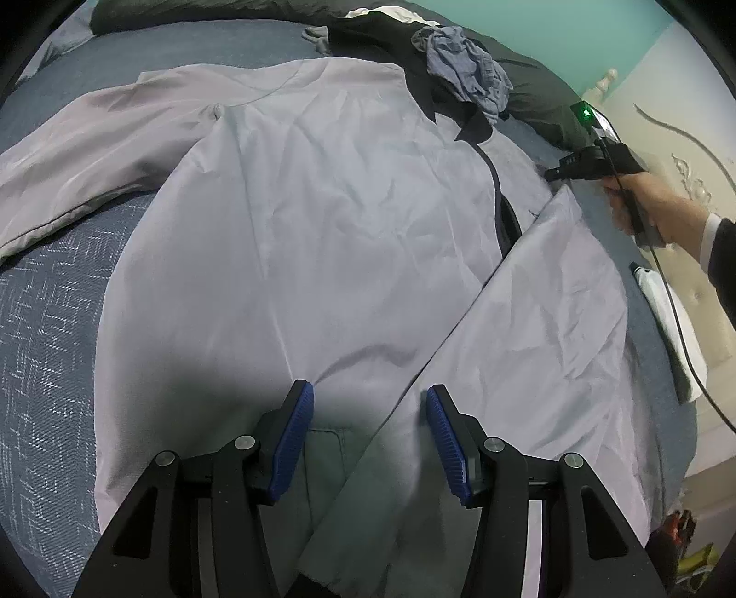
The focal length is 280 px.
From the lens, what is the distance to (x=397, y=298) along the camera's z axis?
0.448 ft

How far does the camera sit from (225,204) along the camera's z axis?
11.0 centimetres

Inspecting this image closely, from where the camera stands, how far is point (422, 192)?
181 millimetres

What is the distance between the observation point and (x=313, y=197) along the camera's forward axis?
0.451ft

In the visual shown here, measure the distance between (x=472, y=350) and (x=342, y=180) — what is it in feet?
0.401

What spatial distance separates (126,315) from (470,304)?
0.558 ft

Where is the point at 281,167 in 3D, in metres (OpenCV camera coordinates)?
(-0.048, -0.077, 0.135)

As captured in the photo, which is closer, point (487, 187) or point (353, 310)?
point (353, 310)

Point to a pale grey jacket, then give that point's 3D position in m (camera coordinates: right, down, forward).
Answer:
(299,221), at (-0.034, -0.043, 0.129)

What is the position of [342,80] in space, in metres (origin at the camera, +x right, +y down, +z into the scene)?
(-0.028, -0.244, 0.227)

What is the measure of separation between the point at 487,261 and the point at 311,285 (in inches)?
4.94

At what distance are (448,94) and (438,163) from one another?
1.099 feet

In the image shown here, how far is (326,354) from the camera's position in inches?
4.53

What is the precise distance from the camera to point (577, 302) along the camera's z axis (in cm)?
22.8

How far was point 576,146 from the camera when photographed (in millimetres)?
722

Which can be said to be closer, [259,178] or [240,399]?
[240,399]

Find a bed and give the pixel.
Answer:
(55,331)

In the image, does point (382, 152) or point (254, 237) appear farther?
point (382, 152)

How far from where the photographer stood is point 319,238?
13.0 cm
